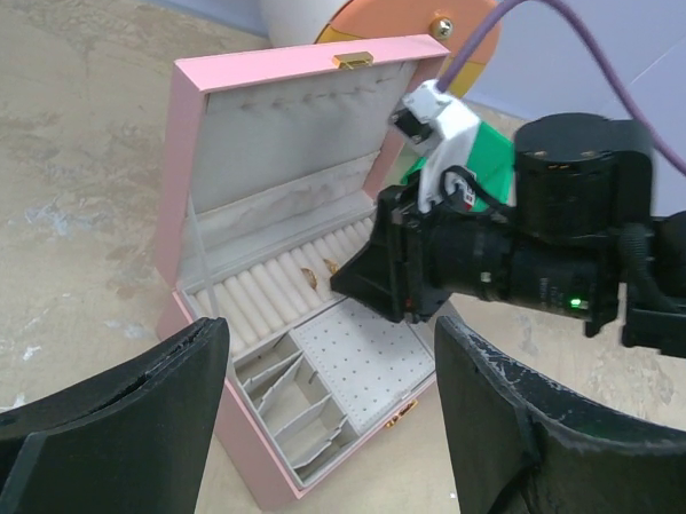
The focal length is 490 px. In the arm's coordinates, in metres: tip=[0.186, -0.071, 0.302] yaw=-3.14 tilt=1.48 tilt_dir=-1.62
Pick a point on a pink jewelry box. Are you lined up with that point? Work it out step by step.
Pink jewelry box: at (282, 141)
Where the gripper would land if lowered straight down: (163, 488)
Gap right in the picture ≈ 0.008 m
Gap up in the picture ≈ 0.200 m
Picture right, in the arm's axes = (cos(yaw), sin(yaw)) = (cos(-3.14), sin(-3.14)) = (-1.000, -0.002)
Picture up, in the arm's axes = (-sin(yaw), cos(yaw)) = (0.002, -1.000)
Move = gap right × picture right + gap up × picture up = 0.008 × (-1.000, -0.002) + 0.200 × (0.002, -1.000) = (-0.008, -0.200) m
New position = tip + move = (0.186, -0.071) + (-0.008, -0.200) = (0.178, -0.271) m
Length of the move = √((-0.008)² + (-0.200)²) = 0.200 m
Lined up (within 0.02 m)? 0.200 ≥ 0.02, so no
